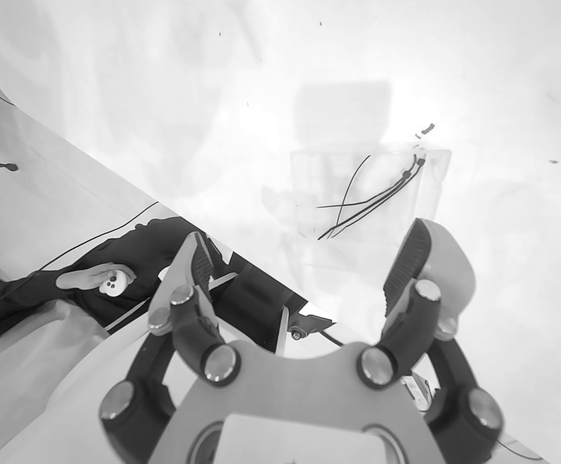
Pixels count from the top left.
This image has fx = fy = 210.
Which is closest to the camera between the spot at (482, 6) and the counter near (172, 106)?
spot at (482, 6)
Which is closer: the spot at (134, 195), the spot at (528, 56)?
spot at (528, 56)
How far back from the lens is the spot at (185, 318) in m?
0.079
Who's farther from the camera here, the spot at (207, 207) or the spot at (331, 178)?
spot at (207, 207)
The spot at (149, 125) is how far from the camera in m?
0.216
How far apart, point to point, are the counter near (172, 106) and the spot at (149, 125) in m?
0.040
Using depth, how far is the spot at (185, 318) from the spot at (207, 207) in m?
0.177
